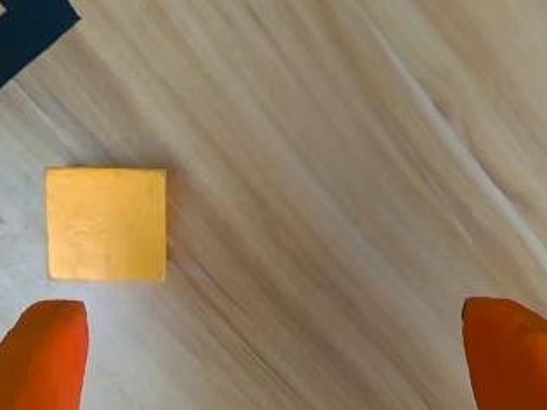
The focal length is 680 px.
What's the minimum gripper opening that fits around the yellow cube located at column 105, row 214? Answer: 42 millimetres
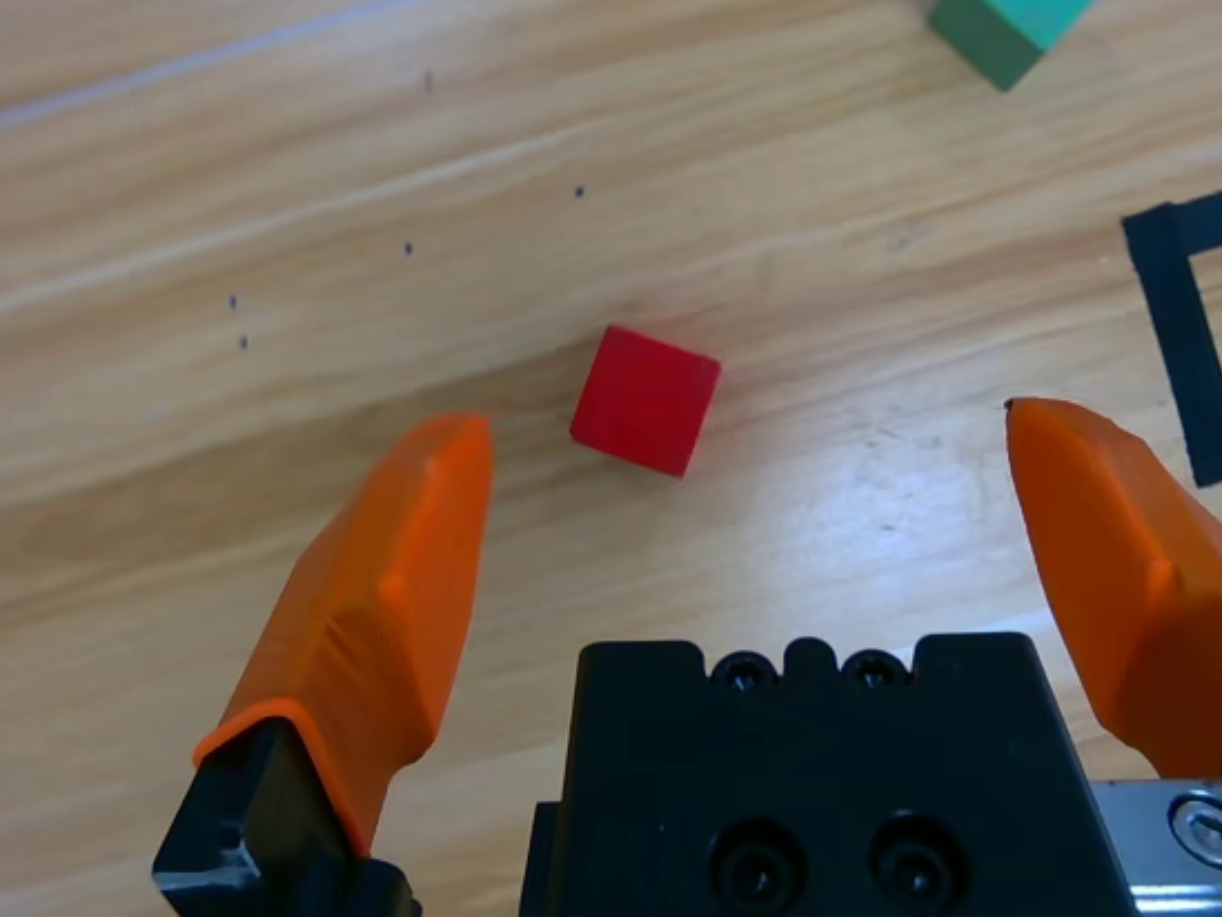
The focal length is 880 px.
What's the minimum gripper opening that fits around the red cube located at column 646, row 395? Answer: 40 millimetres
